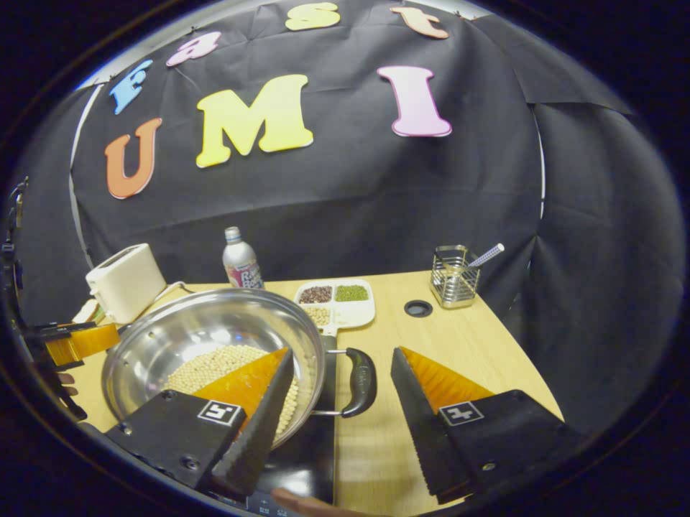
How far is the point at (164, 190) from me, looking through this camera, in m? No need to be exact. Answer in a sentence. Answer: The camera sees the point at (164, 190) at a depth of 0.58 meters.
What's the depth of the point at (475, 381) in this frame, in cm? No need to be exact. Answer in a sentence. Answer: Along the camera's viewing axis, the point at (475, 381) is 23 centimeters out.
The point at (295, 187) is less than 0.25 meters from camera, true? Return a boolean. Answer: False
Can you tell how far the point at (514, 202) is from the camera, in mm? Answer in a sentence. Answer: From the viewpoint of this photo, the point at (514, 202) is 562 millimeters away.
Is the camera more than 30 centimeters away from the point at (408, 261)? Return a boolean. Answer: True
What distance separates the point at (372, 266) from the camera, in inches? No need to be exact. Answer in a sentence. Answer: Relative to the camera, the point at (372, 266) sits at a depth of 27 inches.
